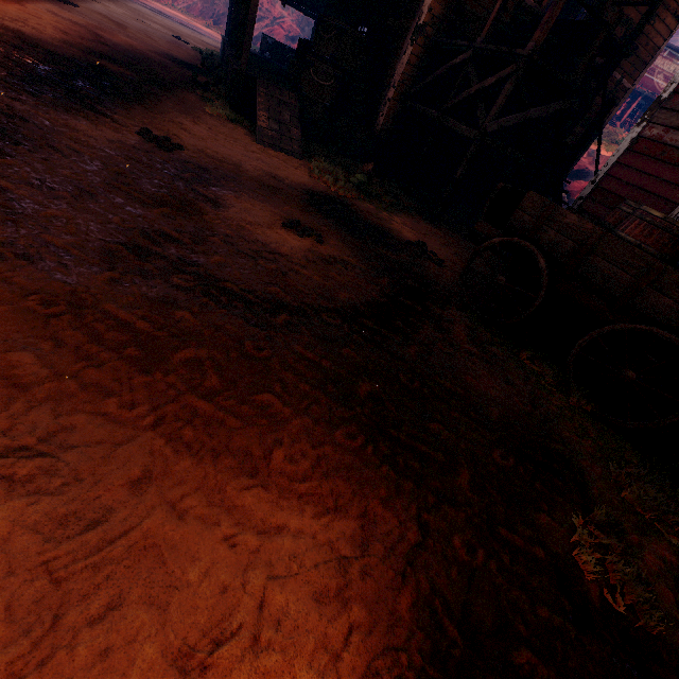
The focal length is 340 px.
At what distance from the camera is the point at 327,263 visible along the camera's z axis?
172 inches

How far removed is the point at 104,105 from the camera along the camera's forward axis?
5637 mm

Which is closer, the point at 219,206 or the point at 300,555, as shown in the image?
the point at 300,555

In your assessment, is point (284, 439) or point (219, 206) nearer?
point (284, 439)

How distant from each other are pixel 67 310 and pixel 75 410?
2.75 ft

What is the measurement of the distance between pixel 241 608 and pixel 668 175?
7721 mm

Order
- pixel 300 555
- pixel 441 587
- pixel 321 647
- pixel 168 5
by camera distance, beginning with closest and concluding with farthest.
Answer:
pixel 321 647
pixel 300 555
pixel 441 587
pixel 168 5

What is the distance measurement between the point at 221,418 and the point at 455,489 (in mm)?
1684

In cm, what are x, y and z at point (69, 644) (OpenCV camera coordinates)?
(-96, 108, 121)

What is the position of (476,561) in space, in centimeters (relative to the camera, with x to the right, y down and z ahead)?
(82, 133, 203)

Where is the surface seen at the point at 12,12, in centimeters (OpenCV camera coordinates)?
(-777, -777, 806)

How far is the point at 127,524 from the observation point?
1.53 meters

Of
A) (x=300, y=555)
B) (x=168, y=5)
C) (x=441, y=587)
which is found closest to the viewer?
(x=300, y=555)

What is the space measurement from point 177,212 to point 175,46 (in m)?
16.6

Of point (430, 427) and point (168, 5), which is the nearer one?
point (430, 427)

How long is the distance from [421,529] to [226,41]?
19.5m

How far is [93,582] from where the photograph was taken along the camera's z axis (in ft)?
4.43

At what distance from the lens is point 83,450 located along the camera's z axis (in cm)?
168

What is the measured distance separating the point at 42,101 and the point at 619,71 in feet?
49.8

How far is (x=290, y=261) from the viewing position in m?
4.02

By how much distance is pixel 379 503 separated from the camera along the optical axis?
6.83 feet

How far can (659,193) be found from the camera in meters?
5.39

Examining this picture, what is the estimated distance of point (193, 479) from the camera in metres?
1.78
